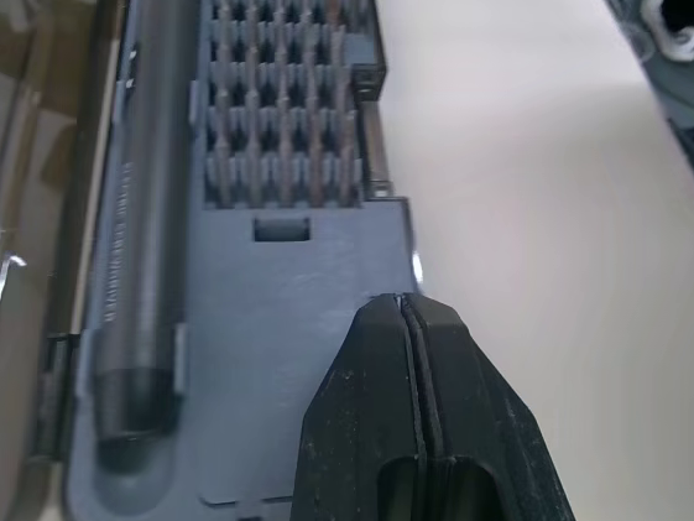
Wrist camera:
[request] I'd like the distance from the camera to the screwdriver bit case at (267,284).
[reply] Approx. 4.4 inches.
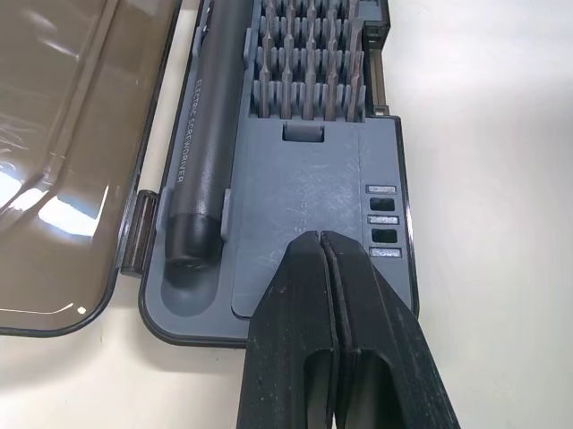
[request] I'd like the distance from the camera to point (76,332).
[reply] Approx. 4.1 inches.
